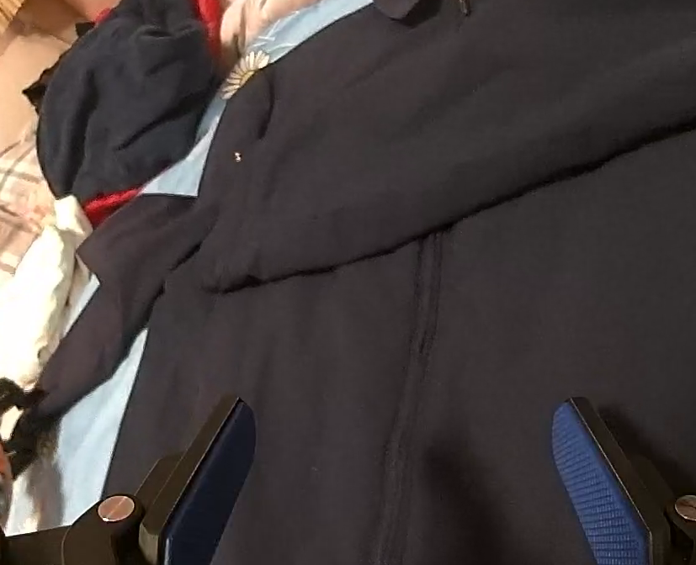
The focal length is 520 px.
Looking at this photo, what's the depth of point (13, 250)? Round it.
0.84 metres
I'd like the distance from the camera to point (661, 161). Round it.
0.14 metres
does the camera sit more than 0.21 metres from point (165, 323)
yes
Depth estimate for point (624, 499), please. Round it.
0.07 metres
Can you tell how far point (595, 46) is from the camera? Round it.
0.15 metres
